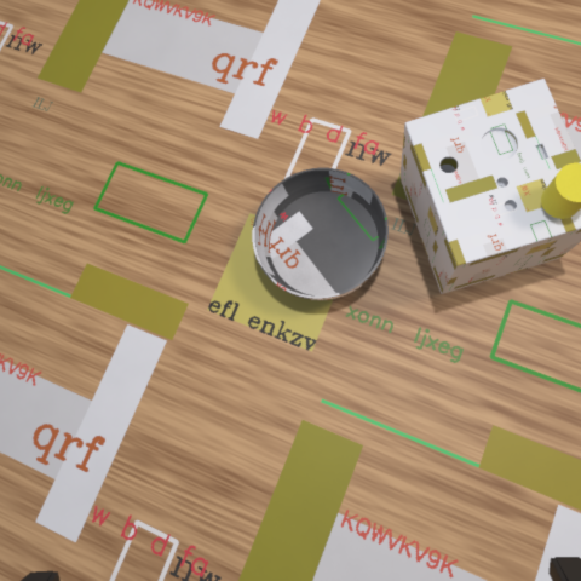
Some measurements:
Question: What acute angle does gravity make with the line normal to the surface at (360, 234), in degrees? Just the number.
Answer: 0

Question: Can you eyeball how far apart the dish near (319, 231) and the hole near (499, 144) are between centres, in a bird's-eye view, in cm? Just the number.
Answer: 11.7

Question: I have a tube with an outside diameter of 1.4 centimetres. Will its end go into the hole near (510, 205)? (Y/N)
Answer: N

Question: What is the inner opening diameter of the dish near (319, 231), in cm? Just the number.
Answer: 9.1

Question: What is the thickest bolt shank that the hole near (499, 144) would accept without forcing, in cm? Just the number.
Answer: 2.2

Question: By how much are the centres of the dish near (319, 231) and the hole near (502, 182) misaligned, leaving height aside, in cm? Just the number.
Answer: 11.3

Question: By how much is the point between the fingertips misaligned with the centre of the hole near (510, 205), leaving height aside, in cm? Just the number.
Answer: 17.6

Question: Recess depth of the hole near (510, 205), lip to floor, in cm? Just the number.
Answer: 0.6

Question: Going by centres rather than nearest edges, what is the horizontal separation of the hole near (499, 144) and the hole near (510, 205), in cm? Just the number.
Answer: 3.9

